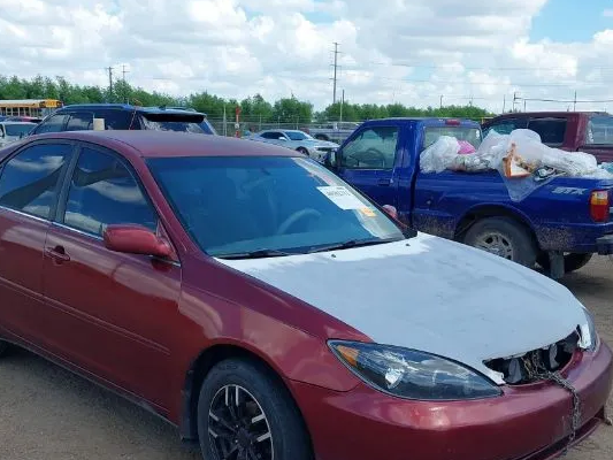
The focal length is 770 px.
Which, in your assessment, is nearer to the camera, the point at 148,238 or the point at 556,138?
the point at 148,238

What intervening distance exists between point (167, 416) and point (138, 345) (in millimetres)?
364

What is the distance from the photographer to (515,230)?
7.56 meters

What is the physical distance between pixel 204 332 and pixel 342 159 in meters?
5.80

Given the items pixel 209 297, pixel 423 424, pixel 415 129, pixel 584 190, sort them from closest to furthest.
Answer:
pixel 423 424 → pixel 209 297 → pixel 584 190 → pixel 415 129

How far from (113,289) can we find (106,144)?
88 cm

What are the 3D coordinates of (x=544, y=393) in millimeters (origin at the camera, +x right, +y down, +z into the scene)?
(944, 650, 3030)

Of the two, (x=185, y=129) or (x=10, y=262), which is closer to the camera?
(x=10, y=262)

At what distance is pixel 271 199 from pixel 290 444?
1505mm

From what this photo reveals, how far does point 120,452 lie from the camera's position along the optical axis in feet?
12.6

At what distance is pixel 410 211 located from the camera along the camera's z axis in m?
8.26

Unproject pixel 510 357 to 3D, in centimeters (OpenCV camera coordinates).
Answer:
(80, 50, 302)

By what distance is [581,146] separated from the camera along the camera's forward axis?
1058 cm

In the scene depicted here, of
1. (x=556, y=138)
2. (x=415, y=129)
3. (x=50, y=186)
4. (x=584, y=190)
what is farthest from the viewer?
(x=556, y=138)

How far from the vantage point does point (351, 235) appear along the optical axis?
4102 mm

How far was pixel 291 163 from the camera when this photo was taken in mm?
4521

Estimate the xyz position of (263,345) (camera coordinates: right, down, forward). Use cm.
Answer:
(-17, 46, 303)

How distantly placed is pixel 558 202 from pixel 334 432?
500cm

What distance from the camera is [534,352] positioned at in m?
3.15

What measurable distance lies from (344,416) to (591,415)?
1214mm

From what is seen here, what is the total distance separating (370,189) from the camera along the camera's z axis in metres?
8.50

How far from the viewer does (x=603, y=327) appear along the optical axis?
638 cm

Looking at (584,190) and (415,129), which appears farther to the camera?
(415,129)
